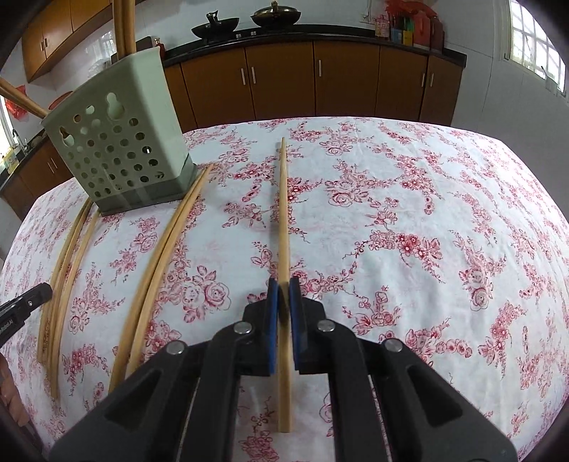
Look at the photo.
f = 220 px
| point (381,357) observed depth | 62 millimetres. |
| point (150,111) depth value | 123 millimetres. |
| camera range to point (336,166) | 206 millimetres. |
